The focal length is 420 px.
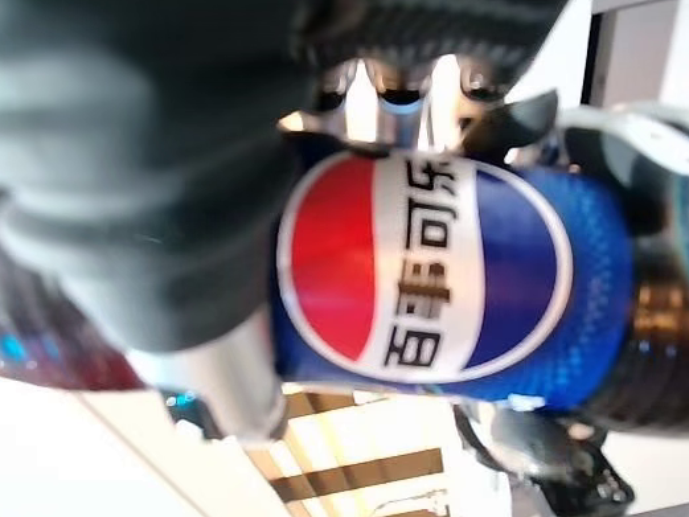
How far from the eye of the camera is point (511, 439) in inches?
5.37

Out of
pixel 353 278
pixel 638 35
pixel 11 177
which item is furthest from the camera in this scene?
pixel 638 35

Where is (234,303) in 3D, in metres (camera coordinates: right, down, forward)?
(-0.020, 0.008, 0.074)

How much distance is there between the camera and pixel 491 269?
3.90 inches

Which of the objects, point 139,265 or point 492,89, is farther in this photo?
point 492,89

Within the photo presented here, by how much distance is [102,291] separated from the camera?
0.068 m

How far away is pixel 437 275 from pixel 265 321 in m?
0.041

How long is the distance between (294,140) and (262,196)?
4.1cm

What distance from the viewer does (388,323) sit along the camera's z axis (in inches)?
3.83

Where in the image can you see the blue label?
[460, 290]

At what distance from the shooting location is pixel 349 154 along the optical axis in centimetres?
10.9

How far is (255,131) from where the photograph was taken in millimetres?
61

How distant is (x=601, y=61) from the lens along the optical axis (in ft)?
1.209

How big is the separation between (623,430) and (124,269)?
0.135 meters

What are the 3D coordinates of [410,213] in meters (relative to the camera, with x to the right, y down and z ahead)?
(0.016, -0.011, 0.101)

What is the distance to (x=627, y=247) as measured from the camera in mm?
106

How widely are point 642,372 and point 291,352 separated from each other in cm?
9.0

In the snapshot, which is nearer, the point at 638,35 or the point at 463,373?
the point at 463,373
